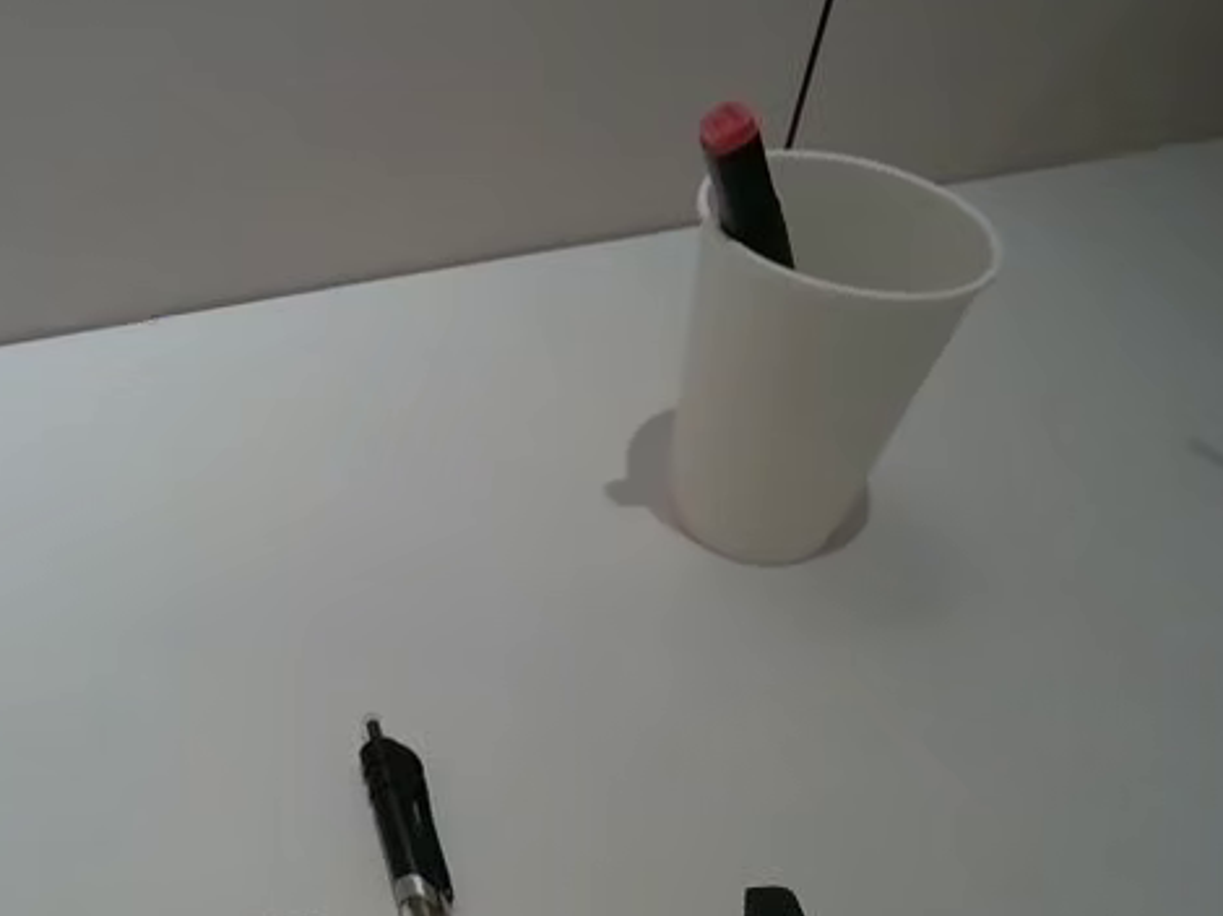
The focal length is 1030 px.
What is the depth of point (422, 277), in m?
0.472
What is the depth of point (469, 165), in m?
0.450
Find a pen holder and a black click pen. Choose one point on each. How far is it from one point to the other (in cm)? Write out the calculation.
Pen holder: at (807, 363), depth ≈ 29.4 cm
Black click pen: at (396, 784), depth ≈ 28.5 cm
Gap in the image plane ≈ 16.7 cm
Depth gap = 29.4 - 28.5 = 0.9 cm
Distance = √(gap in the image plane² + depth gap²) = √(16.7² + 0.9²) = 16.7 cm
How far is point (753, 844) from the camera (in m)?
0.295
